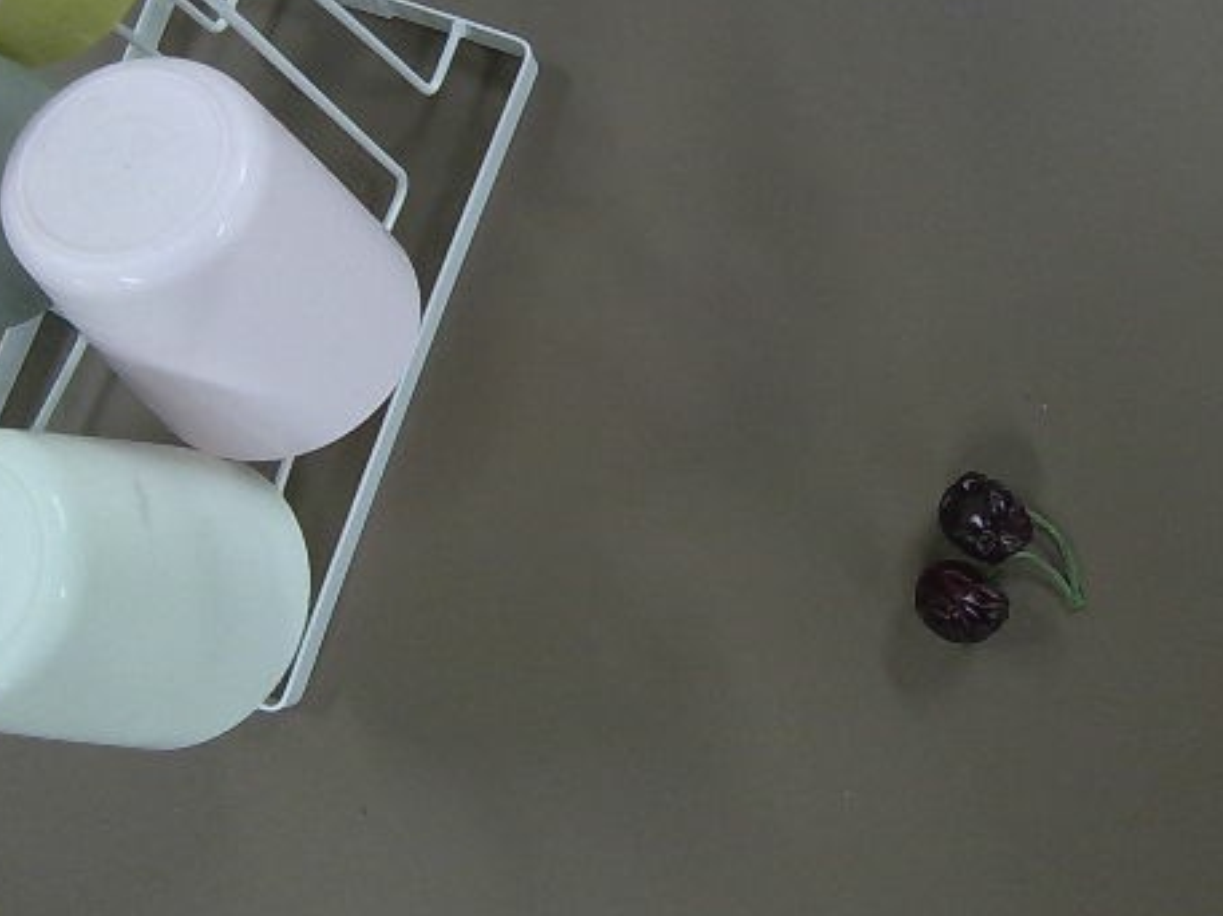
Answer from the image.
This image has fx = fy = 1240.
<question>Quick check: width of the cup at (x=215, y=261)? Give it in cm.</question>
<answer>6.2</answer>
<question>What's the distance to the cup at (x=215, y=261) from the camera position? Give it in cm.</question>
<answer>24.9</answer>
